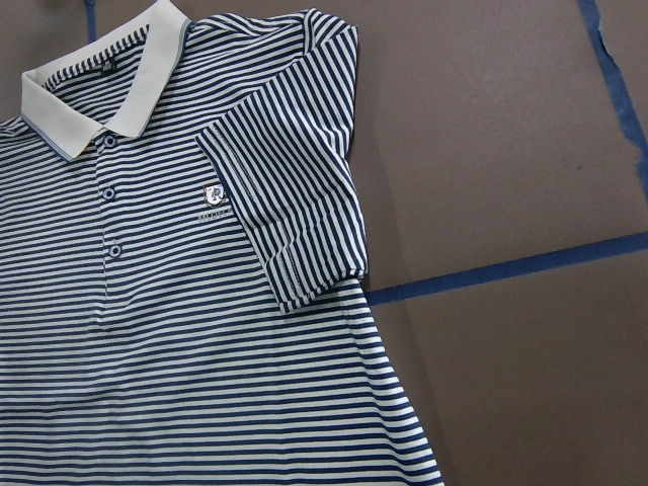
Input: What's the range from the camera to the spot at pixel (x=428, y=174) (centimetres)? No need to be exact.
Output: ~32 centimetres.
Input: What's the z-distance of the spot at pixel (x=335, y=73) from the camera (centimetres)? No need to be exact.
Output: ~34 centimetres.
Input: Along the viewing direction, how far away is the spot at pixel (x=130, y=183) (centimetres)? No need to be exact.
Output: ~39 centimetres.
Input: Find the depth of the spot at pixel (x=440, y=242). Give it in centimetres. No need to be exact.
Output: ~31 centimetres.
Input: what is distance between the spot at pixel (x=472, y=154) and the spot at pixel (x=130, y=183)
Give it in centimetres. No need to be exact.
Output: ~27 centimetres.
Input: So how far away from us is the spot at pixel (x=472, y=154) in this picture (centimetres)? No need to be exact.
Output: ~31 centimetres.
